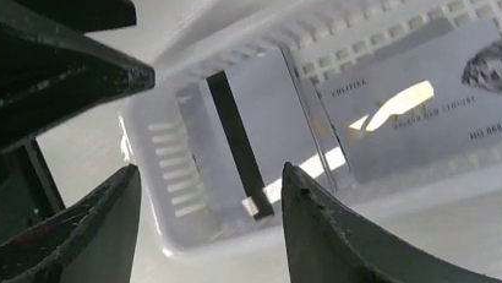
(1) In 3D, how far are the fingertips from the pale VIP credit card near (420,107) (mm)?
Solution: 129
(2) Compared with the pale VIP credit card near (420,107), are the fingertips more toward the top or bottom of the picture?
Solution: bottom
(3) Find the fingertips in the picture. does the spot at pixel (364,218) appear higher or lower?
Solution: lower
